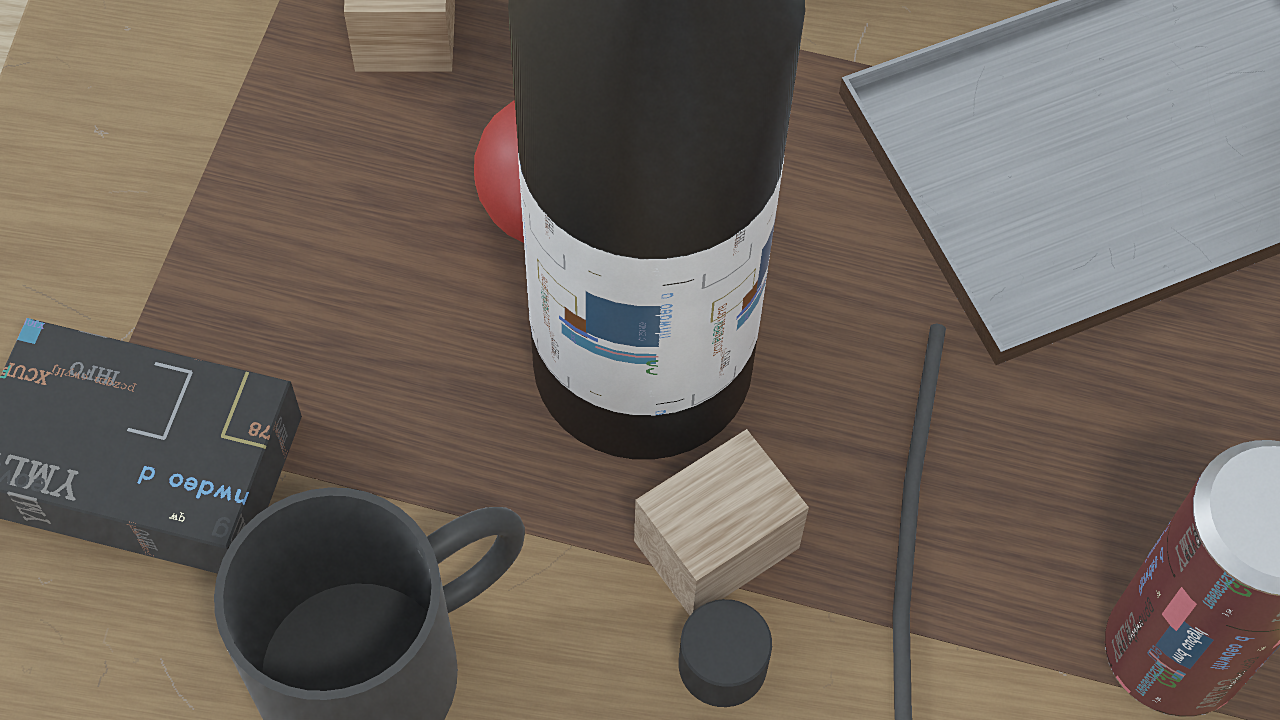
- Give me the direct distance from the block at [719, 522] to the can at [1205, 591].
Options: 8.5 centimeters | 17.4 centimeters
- 17.4 centimeters
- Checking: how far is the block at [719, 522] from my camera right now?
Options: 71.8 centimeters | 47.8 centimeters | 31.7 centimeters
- 71.8 centimeters
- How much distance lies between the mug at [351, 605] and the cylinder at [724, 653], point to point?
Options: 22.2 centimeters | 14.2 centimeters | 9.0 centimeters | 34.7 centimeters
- 14.2 centimeters
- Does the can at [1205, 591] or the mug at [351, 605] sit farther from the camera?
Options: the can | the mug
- the mug
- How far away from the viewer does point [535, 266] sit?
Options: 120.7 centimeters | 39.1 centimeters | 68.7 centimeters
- 68.7 centimeters
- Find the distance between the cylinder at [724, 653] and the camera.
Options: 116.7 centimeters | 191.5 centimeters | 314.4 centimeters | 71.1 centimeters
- 71.1 centimeters
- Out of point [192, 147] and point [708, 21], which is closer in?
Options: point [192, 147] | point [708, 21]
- point [708, 21]
